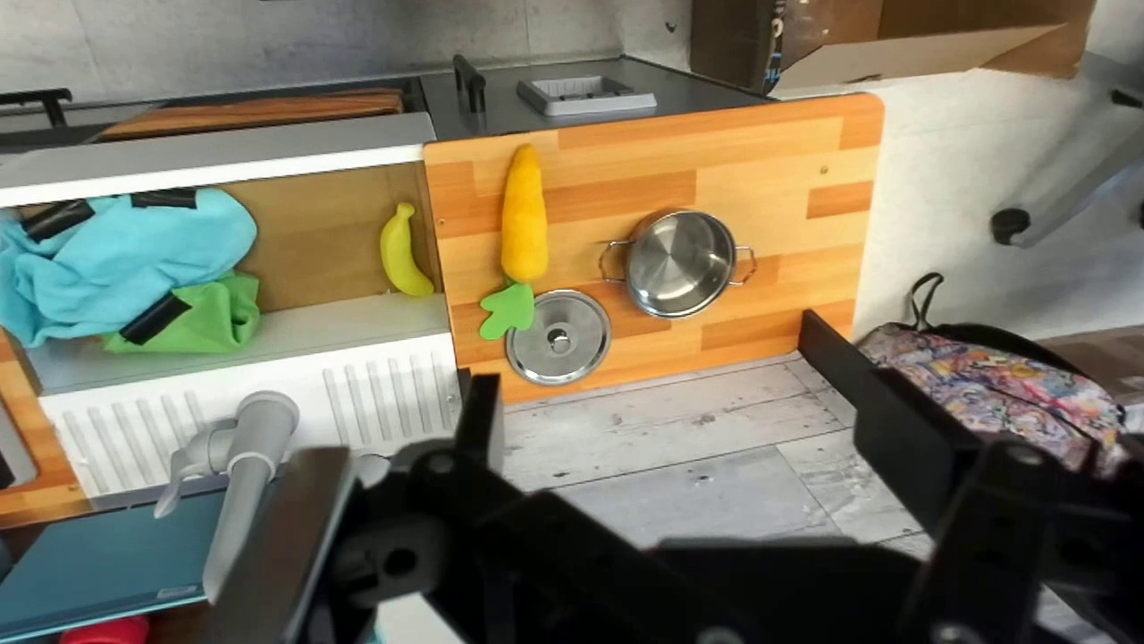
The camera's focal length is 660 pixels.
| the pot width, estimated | 98 mm |
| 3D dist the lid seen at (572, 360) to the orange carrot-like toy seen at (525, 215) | 152 mm |
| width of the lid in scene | 95 mm |
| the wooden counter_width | 239 mm |
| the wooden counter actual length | 396 mm |
